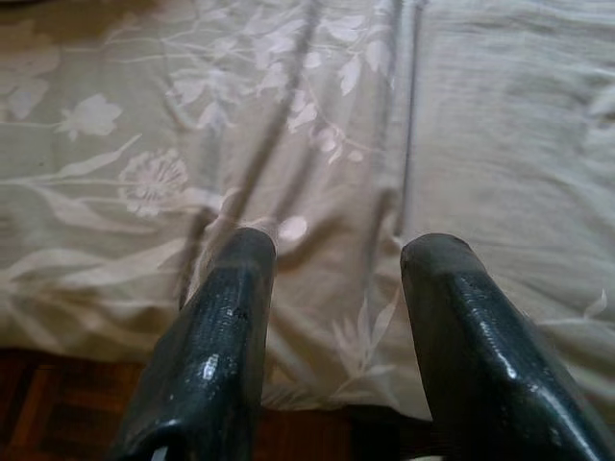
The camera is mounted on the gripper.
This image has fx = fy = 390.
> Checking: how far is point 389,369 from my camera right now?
Maybe 26.0 centimetres.
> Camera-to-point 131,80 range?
Point 131,80 sits about 32.3 centimetres away.
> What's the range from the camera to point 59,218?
Looks like 28.6 centimetres.
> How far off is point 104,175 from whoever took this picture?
Around 29.3 centimetres.
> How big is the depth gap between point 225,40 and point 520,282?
That's about 8.0 centimetres.
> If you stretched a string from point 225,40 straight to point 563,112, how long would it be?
About 28.2 centimetres.
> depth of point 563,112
That's 29.7 centimetres.
